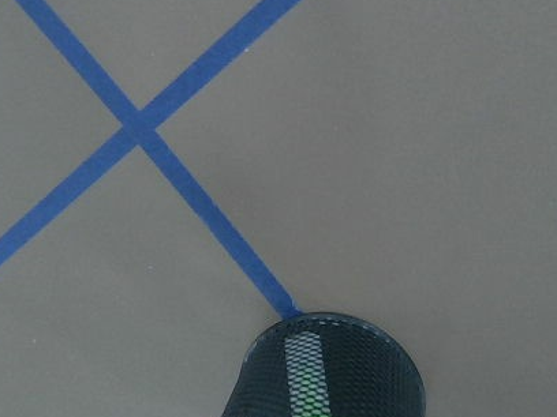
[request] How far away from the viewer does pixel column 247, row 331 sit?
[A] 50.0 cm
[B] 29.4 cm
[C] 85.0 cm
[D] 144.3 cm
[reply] [B] 29.4 cm
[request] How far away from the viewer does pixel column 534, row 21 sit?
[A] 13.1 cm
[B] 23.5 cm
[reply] [B] 23.5 cm
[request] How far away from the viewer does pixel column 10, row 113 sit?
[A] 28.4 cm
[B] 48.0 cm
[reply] [A] 28.4 cm
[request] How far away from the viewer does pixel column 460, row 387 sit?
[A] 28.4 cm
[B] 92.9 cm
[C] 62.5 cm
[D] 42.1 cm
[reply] [A] 28.4 cm
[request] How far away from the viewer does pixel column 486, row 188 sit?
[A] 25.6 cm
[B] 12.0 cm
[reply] [A] 25.6 cm
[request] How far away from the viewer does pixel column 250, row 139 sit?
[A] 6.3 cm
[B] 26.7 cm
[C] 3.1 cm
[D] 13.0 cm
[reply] [B] 26.7 cm
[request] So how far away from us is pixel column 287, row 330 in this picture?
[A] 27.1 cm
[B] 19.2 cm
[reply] [A] 27.1 cm
